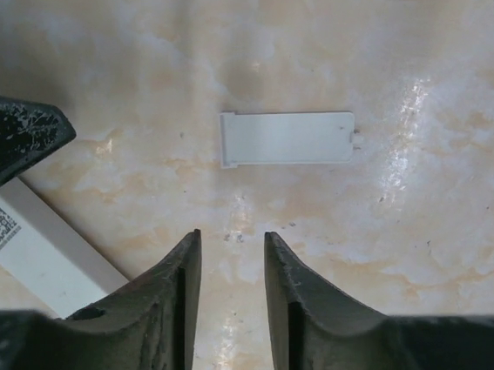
The longest measurement of the loose white plate is around 6.1 cm.
The loose white plate is approximately 2.4 cm in width.
